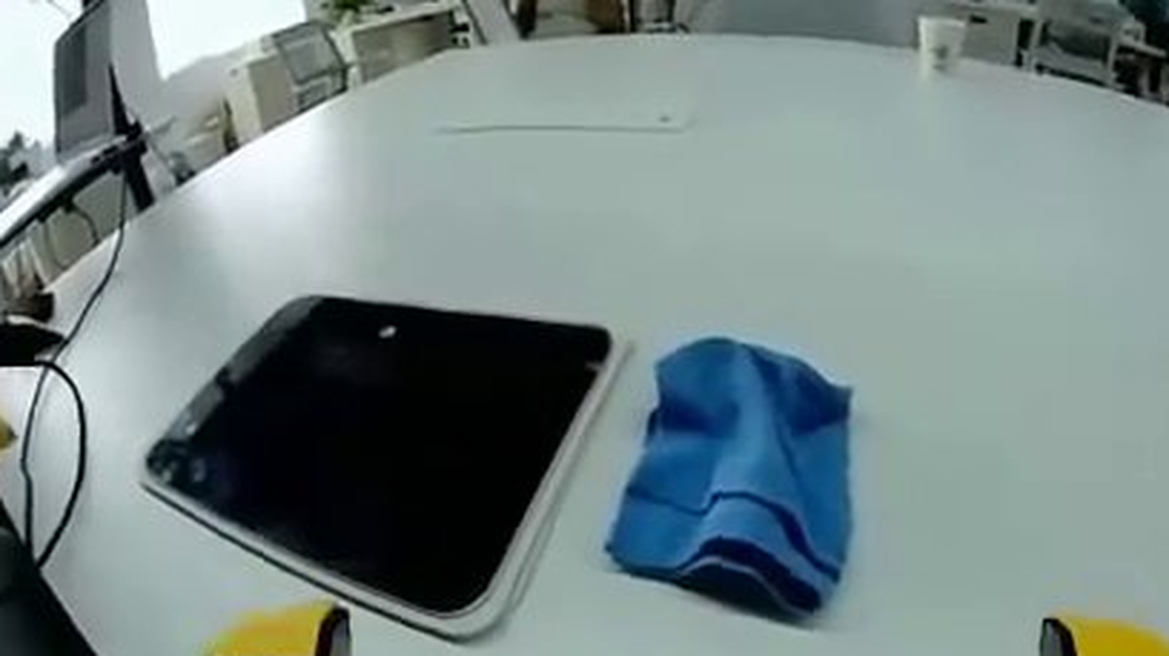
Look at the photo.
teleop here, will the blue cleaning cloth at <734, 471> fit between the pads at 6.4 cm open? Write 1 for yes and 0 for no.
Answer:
0
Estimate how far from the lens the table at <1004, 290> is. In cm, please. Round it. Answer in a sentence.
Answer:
The table at <1004, 290> lies at roughly 30 cm from the camera.
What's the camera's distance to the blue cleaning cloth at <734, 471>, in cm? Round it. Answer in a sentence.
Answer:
The blue cleaning cloth at <734, 471> is at a depth of 19 cm.
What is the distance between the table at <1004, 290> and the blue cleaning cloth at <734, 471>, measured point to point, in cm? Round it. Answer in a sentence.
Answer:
The 3D distance between the table at <1004, 290> and the blue cleaning cloth at <734, 471> comes to 22 cm.
